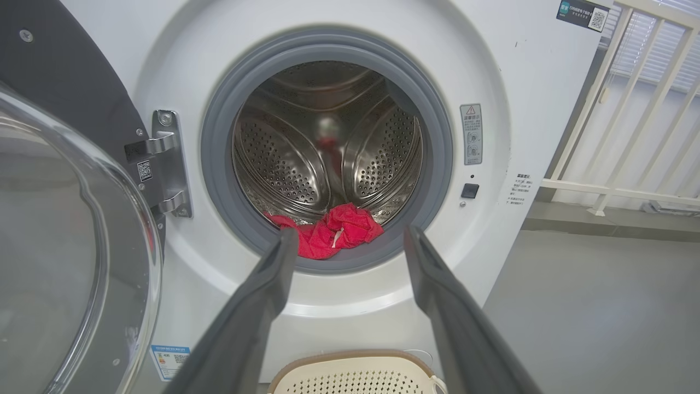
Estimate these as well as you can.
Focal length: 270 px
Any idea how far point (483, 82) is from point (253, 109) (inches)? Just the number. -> 21
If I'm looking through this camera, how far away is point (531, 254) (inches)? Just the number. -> 46
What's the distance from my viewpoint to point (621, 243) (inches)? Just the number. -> 51
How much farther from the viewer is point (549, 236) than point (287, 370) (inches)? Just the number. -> 35
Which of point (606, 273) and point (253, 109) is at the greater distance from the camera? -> point (606, 273)
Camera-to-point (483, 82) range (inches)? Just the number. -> 12
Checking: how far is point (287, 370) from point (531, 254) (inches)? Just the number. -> 46
